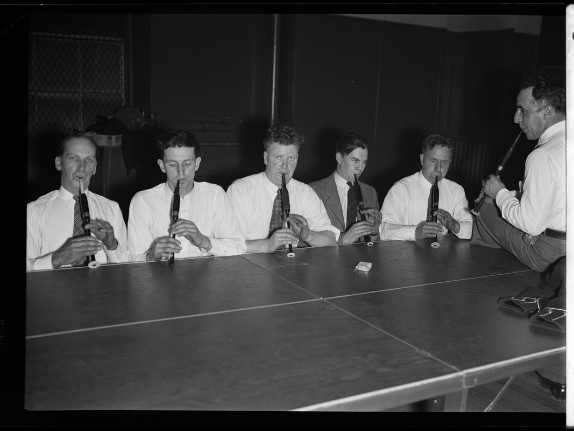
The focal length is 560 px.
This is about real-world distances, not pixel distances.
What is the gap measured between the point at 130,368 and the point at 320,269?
1.12 m

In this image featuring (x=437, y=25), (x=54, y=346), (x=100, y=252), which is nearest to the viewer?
(x=54, y=346)

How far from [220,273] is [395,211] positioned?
1.71 metres

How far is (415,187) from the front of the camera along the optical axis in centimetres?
380

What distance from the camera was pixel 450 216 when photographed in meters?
3.26

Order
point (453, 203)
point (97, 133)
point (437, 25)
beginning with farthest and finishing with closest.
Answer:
point (437, 25), point (97, 133), point (453, 203)

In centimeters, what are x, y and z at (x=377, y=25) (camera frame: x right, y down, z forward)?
(104, -219, 641)

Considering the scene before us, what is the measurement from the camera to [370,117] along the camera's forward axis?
21.9ft

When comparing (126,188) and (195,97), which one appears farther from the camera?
(195,97)

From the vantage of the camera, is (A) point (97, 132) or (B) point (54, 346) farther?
(A) point (97, 132)

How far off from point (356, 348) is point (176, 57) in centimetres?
458

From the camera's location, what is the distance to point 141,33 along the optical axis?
5.37 metres

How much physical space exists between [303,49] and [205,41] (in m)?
1.07

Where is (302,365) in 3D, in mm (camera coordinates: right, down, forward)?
(43, 424, 1580)

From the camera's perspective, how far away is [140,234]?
9.64ft

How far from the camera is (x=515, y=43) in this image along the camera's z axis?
665cm

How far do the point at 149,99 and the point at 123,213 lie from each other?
4.07ft

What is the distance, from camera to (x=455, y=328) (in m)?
1.86

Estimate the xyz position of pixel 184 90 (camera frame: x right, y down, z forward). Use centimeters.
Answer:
(-104, -127, 568)

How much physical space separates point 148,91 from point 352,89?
2362 mm

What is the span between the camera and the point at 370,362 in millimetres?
1609

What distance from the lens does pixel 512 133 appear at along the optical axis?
6.83m

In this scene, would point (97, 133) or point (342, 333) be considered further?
point (97, 133)
